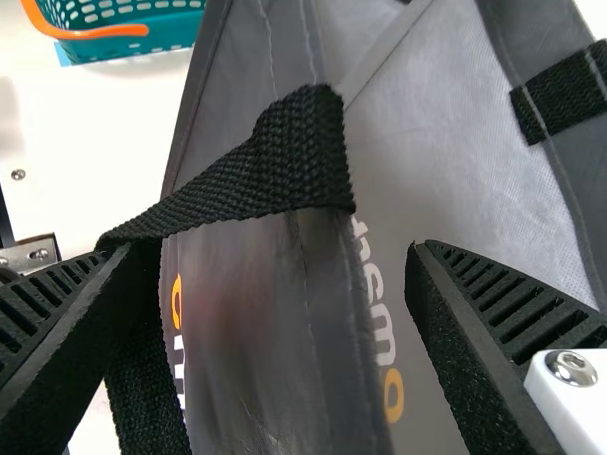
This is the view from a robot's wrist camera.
the spot at pixel x=550, y=348/the spot at pixel x=121, y=170 closer to camera: the spot at pixel x=550, y=348
lens-to-spot at pixel x=1, y=419 distance: 6.0 cm
distance from the spot at pixel x=121, y=170 to the spot at pixel x=17, y=250: 14.7 cm
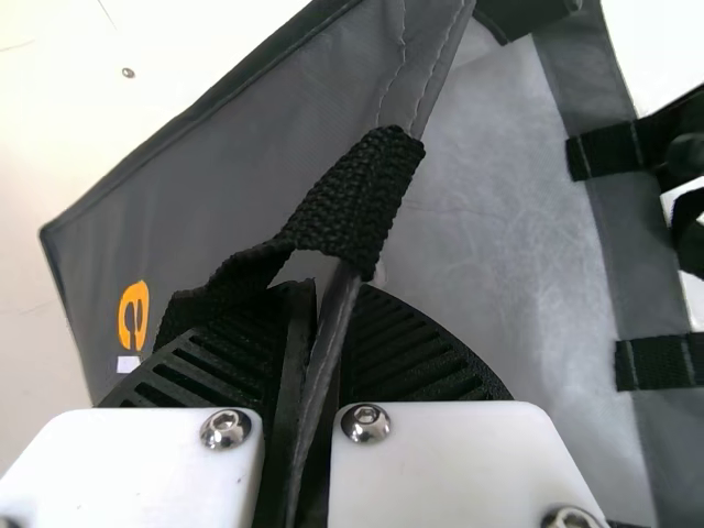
the spot at pixel x=134, y=59/the spot at pixel x=8, y=138 closer to camera: the spot at pixel x=8, y=138
lens-to-spot at pixel x=13, y=282 distance: 41.9 cm
distance from the spot at pixel x=41, y=408 to the spot at pixel x=134, y=59: 44.5 cm
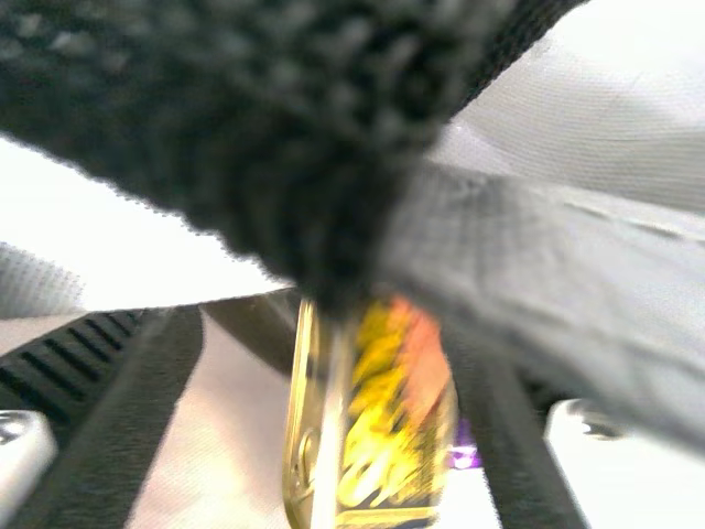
the spot at pixel x=180, y=484/the spot at pixel x=28, y=429 closer to camera: the spot at pixel x=28, y=429
lens-to-spot at pixel x=99, y=355 distance: 8.2 cm
distance from the spot at pixel x=25, y=360 to the spot at pixel x=28, y=429: 1.9 cm
